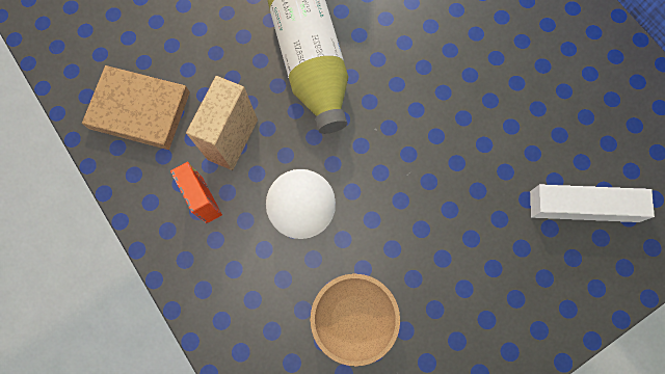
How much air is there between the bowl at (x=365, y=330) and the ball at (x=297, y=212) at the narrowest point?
4.5 cm
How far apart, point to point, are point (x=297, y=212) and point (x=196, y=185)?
9.8 cm
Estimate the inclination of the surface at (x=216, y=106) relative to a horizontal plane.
0°
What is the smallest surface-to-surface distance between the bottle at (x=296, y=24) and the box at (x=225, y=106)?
4.4 cm
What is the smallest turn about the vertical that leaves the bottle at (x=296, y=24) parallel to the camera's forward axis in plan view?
11°
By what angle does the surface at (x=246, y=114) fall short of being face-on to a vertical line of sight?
90°
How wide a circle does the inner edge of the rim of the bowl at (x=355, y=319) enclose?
7.4 cm
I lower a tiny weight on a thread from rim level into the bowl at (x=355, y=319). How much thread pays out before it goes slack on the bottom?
2.4 cm
